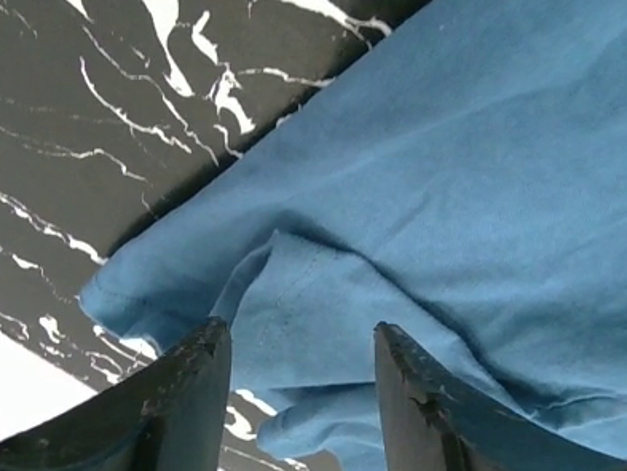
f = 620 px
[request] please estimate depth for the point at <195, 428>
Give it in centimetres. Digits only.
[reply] 10.8
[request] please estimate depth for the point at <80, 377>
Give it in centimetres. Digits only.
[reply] 33.5
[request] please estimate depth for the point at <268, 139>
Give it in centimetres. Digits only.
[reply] 17.3
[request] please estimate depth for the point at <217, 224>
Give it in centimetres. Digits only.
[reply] 19.7
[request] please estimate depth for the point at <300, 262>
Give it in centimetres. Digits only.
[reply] 19.3
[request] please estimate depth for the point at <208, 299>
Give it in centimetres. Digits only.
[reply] 22.5
